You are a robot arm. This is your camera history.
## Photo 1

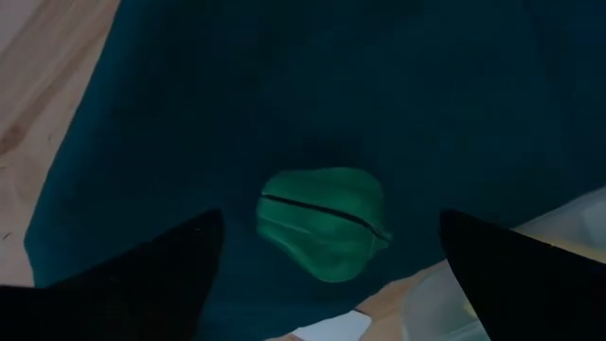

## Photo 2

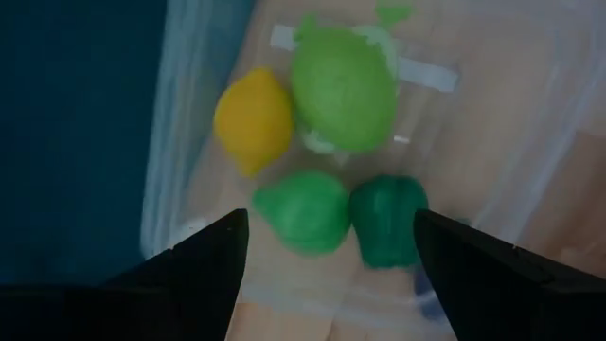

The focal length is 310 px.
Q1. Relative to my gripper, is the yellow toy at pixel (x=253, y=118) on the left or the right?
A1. Left, I think.

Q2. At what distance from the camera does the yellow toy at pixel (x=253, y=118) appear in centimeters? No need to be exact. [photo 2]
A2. Its depth is about 15 centimetres.

